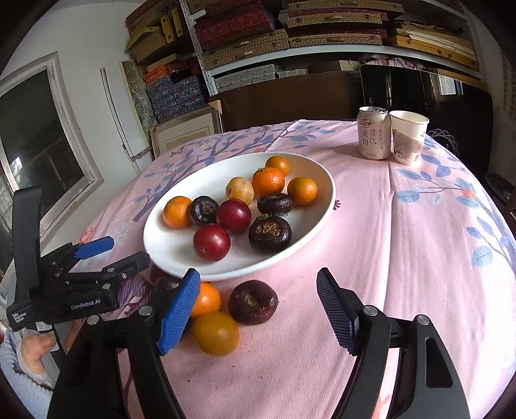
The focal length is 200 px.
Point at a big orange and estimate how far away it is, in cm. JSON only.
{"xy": [176, 210], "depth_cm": 24.3}
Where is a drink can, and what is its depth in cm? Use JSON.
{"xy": [373, 121], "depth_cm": 26.0}
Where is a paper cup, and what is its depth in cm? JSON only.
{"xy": [409, 125], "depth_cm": 21.6}
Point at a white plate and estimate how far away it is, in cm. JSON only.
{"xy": [169, 248], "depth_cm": 23.4}
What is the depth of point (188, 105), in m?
1.237
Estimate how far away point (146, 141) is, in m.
1.342
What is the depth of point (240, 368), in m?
0.125
